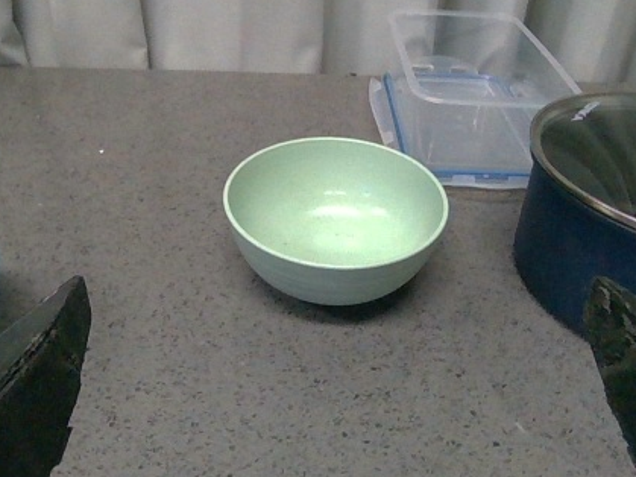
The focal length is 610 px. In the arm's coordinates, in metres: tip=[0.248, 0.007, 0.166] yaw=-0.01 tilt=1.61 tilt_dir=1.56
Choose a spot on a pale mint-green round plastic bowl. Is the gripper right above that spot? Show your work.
Pale mint-green round plastic bowl: at (337, 217)
Spot straight below the gripper: below the image
Gap right in the image ≈ 0.032 m
Gap up in the image ≈ 0.284 m
Image right, in the arm's axes = (cos(yaw), sin(yaw)) = (cos(-0.01), sin(-0.01)) = (1.000, -0.010)
Image up, in the arm's axes = (-sin(yaw), cos(yaw)) = (0.010, 1.000)
Move = gap right × image right + gap up × image up = 0.032 × (1.000, -0.010) + 0.284 × (0.010, 1.000) = (0.035, 0.284) m
Target = tip + move = (0.248, 0.007) + (0.035, 0.284) = (0.283, 0.291) m
Distance to move = √(0.035² + 0.284²) = 0.286 m
Lined up (within 0.02 m)? 0.286 ≥ 0.02, so no
